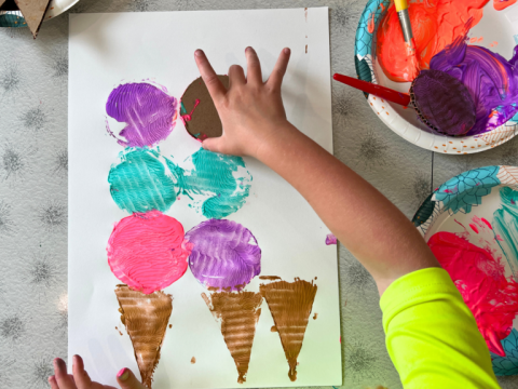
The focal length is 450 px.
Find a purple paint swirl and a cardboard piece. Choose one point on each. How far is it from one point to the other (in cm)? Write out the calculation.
Purple paint swirl: pixel (223, 254), depth ≈ 49.5 cm
Cardboard piece: pixel (202, 110), depth ≈ 50.1 cm
Gap across the image ≈ 16.1 cm
Depth gap = 50.1 - 49.5 = 0.6 cm
Straight-line distance = √(gap across the image² + depth gap²) = √(16.1² + 0.6²) = 16.1 cm
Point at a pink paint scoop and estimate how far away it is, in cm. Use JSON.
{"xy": [148, 251], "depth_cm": 49.5}
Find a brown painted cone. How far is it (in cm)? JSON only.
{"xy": [290, 314], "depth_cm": 49.2}
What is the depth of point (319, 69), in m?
0.511
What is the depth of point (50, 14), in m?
0.497
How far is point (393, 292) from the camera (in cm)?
40.6
